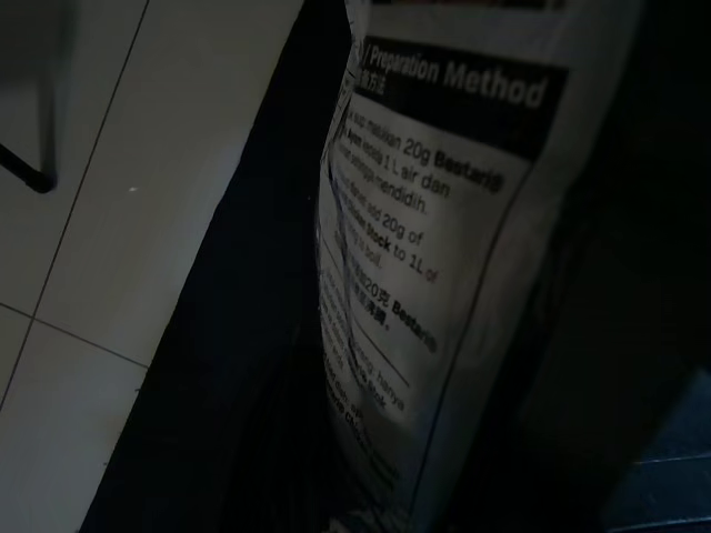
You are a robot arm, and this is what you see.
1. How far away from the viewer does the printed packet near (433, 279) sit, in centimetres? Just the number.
6.1
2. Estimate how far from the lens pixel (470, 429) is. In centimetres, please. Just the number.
6.2
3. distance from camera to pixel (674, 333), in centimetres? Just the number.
5.0
